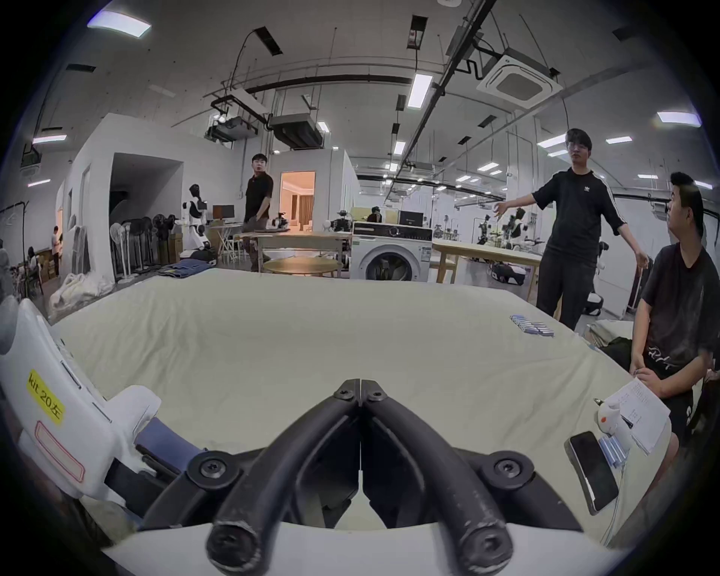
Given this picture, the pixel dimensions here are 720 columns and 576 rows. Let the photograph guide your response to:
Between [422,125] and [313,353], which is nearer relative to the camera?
[313,353]

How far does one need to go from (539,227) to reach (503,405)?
705.9 cm

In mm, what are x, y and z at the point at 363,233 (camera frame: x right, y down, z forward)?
(28, -389, 1473)

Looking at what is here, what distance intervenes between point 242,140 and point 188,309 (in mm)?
6806

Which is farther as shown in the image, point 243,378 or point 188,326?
point 188,326

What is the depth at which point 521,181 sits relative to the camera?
466.8cm

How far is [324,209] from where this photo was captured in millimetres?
6100

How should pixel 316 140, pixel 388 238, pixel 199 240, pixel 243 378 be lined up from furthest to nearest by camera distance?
pixel 316 140
pixel 199 240
pixel 388 238
pixel 243 378

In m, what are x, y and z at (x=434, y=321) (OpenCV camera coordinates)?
(0.230, 0.102, 0.624)

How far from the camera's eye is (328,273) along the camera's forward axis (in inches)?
72.46

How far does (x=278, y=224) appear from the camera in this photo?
3.463 m

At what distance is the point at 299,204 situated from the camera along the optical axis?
6.481 metres

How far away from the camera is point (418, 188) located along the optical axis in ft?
23.560

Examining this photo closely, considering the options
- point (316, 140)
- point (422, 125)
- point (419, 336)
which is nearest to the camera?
point (419, 336)

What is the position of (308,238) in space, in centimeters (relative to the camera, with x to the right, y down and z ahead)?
(-39.1, -38.2, 157.4)

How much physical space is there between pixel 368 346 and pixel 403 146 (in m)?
7.328

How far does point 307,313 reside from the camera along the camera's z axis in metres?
0.620

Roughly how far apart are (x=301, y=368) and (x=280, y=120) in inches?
232.54

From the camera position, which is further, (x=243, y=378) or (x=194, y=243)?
(x=194, y=243)

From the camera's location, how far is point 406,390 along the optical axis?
0.343m

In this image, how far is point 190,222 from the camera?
112.69 inches

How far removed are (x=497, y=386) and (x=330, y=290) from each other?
671 millimetres

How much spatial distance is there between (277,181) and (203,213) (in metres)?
3.447
